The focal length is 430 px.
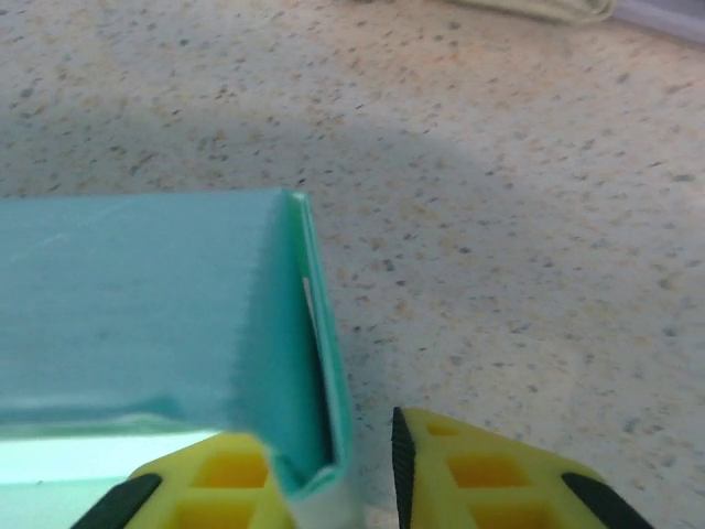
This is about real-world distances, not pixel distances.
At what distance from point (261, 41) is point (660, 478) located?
0.705ft

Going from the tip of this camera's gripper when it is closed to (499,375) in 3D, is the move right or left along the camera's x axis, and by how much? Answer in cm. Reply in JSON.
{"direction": "right", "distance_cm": 4.8}

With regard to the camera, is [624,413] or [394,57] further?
[394,57]

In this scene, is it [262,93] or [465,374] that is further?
[262,93]

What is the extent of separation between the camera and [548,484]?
0.060 meters

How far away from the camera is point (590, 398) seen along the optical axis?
0.146 metres

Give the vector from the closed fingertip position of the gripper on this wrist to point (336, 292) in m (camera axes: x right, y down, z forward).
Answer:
(-0.008, -0.026, 0.058)

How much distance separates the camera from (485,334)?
0.491ft

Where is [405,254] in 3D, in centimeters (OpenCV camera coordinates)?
(1.9, -0.5, 15.5)

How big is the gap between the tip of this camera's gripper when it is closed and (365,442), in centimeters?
5.3

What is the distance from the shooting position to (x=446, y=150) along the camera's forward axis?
0.164m

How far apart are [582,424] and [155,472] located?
13.5 cm

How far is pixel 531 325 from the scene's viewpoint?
0.495 feet

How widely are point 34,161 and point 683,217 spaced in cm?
24.5

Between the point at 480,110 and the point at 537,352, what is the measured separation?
9.4cm

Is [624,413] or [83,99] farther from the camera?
[83,99]

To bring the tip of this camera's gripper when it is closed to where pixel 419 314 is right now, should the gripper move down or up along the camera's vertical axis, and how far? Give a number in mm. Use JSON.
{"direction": "up", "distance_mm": 19}

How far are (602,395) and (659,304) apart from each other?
4.0 cm

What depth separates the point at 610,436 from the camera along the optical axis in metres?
0.143

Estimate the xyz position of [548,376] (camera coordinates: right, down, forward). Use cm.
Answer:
(6.7, 3.7, 14.7)

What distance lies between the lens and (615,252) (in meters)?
0.157

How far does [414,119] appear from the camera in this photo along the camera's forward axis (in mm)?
167

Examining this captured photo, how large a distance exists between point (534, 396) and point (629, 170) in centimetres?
9.5

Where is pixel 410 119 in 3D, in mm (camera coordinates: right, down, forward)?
(22, -58, 167)

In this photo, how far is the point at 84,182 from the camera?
0.158m
